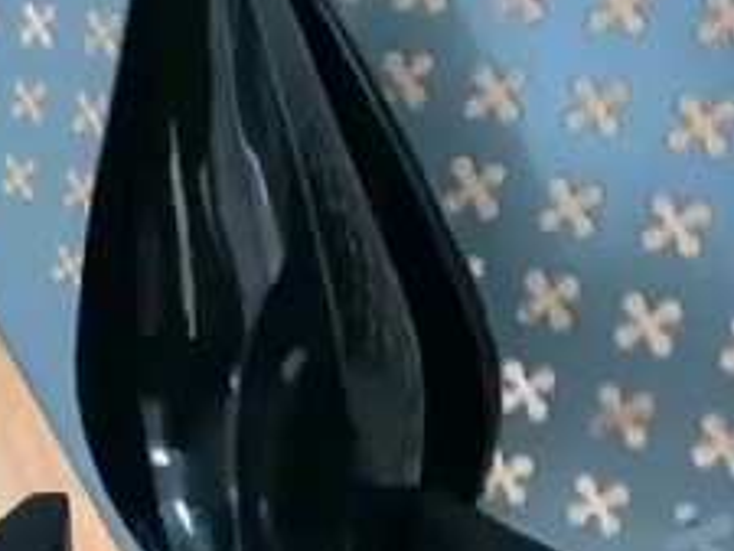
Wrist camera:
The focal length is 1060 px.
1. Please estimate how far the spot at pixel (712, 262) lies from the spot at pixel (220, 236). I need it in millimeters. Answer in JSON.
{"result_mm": 55}
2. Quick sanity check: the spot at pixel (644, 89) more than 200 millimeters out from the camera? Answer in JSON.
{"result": false}
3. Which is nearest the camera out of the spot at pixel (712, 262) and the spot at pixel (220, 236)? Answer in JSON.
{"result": "spot at pixel (220, 236)"}
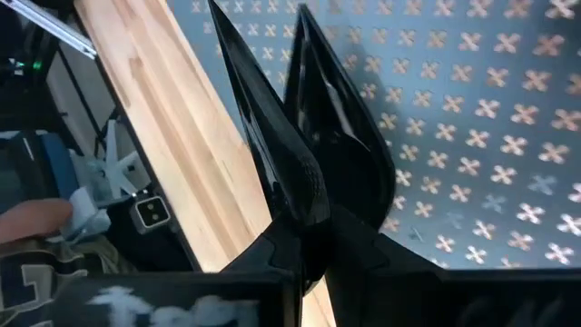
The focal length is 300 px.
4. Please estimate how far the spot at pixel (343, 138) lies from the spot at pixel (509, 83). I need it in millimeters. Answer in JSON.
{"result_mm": 59}
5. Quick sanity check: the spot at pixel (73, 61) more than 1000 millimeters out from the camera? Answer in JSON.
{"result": true}
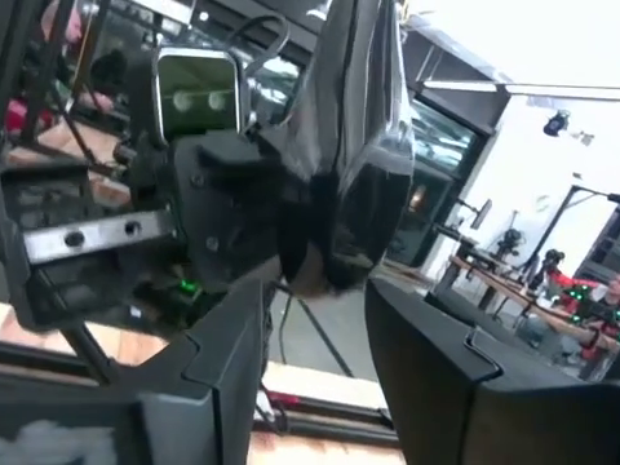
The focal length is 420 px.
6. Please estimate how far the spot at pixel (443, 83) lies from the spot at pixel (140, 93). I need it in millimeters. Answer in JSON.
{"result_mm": 5232}
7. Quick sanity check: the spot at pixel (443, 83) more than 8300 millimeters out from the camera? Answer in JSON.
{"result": false}
